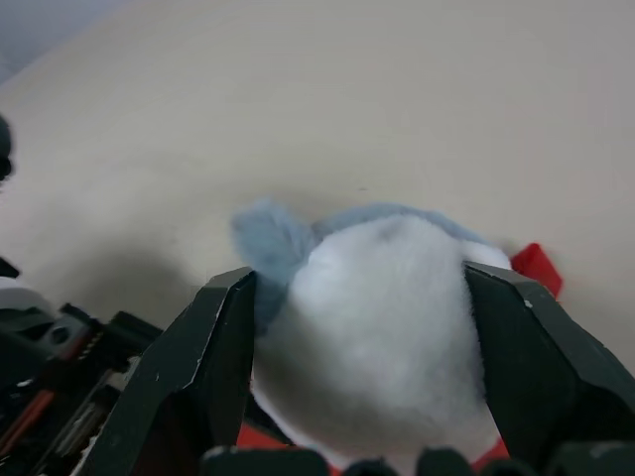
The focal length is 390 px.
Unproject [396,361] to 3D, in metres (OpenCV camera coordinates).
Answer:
(0.018, 0.025, 0.081)

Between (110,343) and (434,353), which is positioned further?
(110,343)

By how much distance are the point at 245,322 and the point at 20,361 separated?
7.4 centimetres

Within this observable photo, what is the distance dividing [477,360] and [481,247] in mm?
31

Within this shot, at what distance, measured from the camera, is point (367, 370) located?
0.081 meters

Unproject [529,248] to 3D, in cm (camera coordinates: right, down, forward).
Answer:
(9.0, 0.4, 16.0)

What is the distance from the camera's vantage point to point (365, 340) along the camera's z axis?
81 millimetres

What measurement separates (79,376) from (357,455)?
3.57 inches

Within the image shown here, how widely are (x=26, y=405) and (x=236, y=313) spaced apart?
8.2 cm

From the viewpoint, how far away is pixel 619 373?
60 mm

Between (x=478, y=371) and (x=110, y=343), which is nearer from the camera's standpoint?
(x=478, y=371)

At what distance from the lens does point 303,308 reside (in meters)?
0.086

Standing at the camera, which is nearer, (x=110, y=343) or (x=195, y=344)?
(x=195, y=344)

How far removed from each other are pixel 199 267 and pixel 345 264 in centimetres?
15.5

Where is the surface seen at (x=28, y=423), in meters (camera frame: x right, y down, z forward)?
(-0.084, 0.055, 0.114)

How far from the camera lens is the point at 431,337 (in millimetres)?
82

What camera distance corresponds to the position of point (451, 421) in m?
0.082

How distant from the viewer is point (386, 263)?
0.284 ft

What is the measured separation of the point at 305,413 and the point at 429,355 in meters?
0.031

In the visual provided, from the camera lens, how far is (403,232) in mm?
92

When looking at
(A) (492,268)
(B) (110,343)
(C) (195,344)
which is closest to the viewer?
(C) (195,344)

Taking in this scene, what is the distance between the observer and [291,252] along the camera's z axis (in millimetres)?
94

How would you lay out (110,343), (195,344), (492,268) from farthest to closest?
(110,343) → (492,268) → (195,344)
